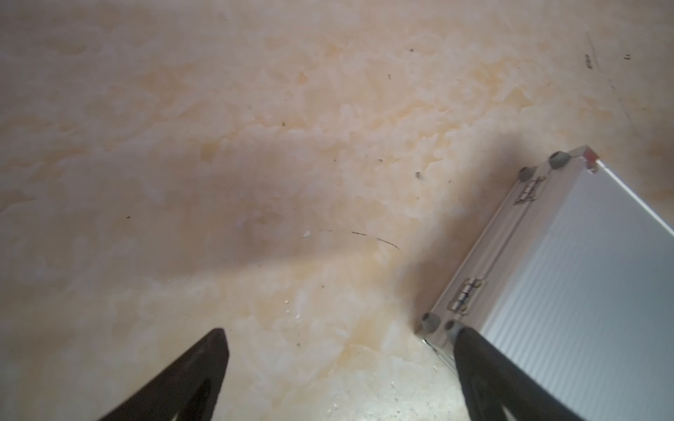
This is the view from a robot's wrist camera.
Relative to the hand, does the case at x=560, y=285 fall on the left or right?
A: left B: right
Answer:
B
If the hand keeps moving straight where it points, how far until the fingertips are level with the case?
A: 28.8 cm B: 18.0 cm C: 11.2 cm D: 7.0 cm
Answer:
D
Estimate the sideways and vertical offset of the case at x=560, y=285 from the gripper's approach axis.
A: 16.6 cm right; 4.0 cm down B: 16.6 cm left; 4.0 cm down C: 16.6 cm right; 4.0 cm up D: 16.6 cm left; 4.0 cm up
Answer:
A
